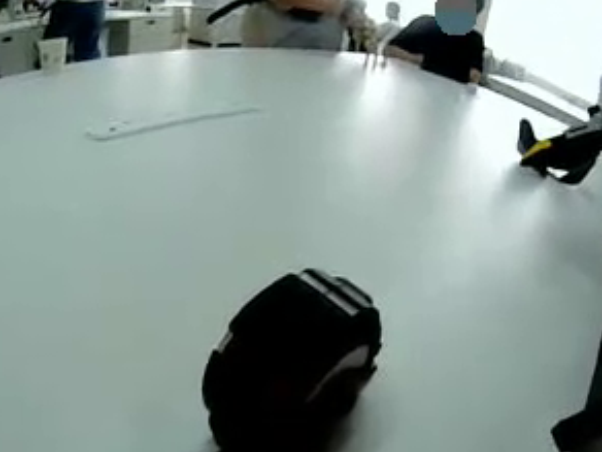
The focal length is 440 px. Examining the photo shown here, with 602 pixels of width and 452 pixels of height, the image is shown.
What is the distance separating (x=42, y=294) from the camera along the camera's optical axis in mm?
272

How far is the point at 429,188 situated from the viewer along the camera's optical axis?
0.56 metres

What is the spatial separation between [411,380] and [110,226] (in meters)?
0.28

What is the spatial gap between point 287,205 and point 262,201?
25 millimetres

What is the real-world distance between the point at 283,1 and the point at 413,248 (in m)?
1.37

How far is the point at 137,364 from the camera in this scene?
0.782 feet

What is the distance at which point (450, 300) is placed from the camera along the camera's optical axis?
35.3cm

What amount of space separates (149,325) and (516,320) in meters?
0.30

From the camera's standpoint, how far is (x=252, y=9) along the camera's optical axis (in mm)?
1572

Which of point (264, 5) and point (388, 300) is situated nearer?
point (388, 300)

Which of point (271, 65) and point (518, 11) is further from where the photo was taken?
point (518, 11)

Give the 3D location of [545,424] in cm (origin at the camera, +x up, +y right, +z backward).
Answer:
(-13.0, 17.7, -25.0)

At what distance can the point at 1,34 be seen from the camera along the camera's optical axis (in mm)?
2184

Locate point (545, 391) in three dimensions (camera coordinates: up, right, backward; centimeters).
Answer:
(-11.5, 18.9, -27.7)

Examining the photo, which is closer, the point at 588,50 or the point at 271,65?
the point at 271,65

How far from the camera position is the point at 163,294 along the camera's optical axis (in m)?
0.30

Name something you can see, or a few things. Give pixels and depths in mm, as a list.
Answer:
- tape measure [291, 370]: 157 mm

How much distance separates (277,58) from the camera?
130.6 centimetres
